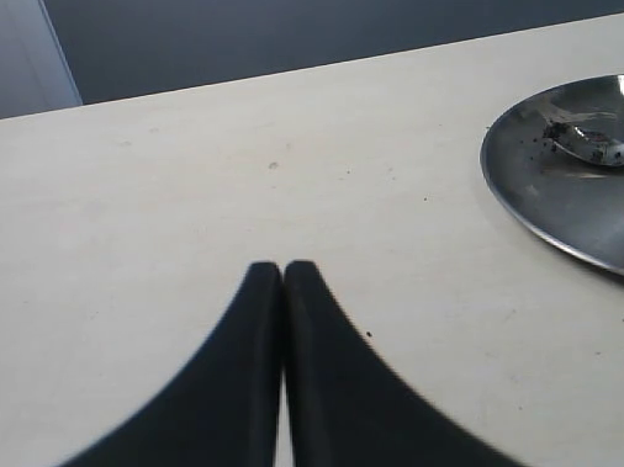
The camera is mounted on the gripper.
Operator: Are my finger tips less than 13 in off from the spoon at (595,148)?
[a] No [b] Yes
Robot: [a]
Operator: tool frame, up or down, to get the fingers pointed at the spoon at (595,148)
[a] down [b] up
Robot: [a]
